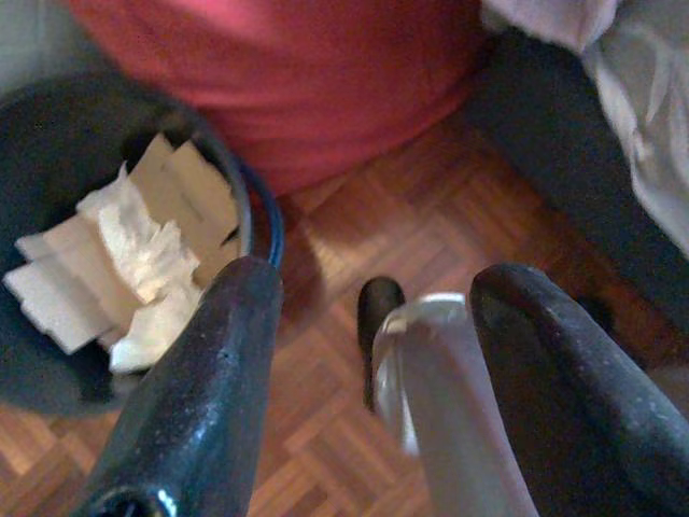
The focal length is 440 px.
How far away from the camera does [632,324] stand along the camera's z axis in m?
0.612

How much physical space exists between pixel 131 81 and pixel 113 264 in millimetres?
221

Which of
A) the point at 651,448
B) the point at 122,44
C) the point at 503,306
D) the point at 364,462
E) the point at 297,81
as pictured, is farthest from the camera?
the point at 364,462

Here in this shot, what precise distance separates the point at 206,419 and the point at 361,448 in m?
0.620

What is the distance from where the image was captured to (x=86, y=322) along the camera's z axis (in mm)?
477

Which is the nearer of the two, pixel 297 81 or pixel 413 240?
pixel 297 81

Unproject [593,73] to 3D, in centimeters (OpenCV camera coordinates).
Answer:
(24.3, -17.8, 41.3)

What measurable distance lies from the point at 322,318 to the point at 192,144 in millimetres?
313

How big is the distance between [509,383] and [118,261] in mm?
521

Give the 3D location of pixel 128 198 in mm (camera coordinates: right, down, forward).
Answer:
(-256, -70, 513)

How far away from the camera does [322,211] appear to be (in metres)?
0.655

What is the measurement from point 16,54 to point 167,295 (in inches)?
10.54

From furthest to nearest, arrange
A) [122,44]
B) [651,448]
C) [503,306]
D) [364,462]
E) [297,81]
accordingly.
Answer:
1. [364,462]
2. [297,81]
3. [122,44]
4. [503,306]
5. [651,448]

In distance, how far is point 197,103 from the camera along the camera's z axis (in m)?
0.424

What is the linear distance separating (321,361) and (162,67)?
0.428 m

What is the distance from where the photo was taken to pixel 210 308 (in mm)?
73

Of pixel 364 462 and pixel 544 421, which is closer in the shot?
pixel 544 421

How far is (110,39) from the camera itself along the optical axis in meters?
0.375

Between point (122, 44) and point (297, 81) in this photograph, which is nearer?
point (122, 44)

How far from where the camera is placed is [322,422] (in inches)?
24.68

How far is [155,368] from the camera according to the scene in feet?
0.208

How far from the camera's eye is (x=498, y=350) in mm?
90

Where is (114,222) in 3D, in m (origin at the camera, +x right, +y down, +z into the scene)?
(-0.270, -0.041, 0.507)
